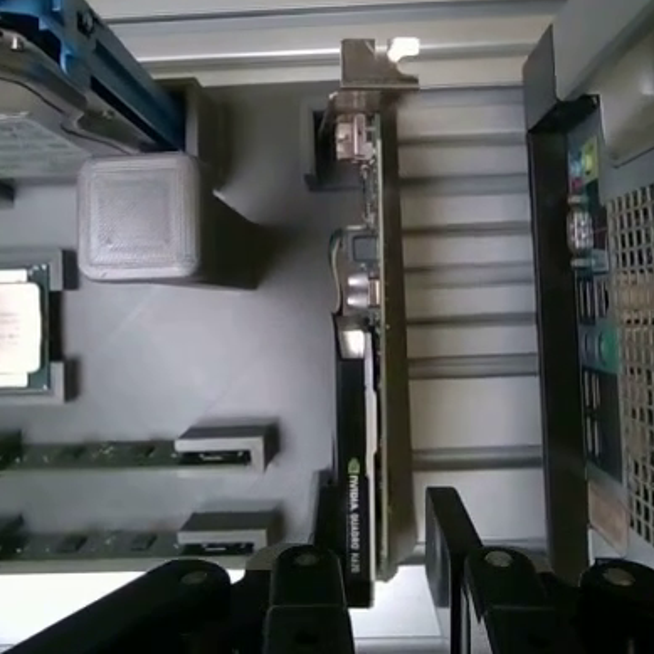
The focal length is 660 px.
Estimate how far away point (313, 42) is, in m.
0.299
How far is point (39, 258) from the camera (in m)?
0.283
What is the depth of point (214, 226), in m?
0.168
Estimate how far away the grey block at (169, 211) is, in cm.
14.7
